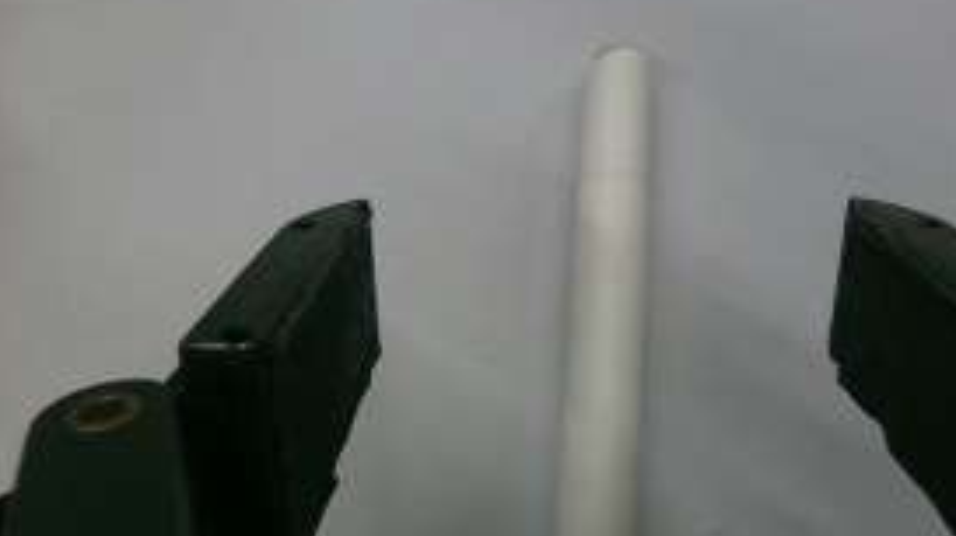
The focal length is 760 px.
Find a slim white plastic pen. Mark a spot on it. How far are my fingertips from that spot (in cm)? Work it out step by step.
Where the fingertips would meet: at (598, 243), depth ≈ 11.2 cm
Slim white plastic pen: at (604, 306), depth ≈ 13.2 cm
Forward = object depth - fingertip depth = 13.2 - 11.2 = 2.0 cm
Right of the fingertips ≈ 0.3 cm
Down from the fingertips ≈ 1.2 cm
Straight-line distance = √(forward² + right² + down²) = √(2.0² + 0.3² + 1.2²) = 2.4 cm
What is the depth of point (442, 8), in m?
0.168
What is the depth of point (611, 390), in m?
0.127
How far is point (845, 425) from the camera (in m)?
0.130
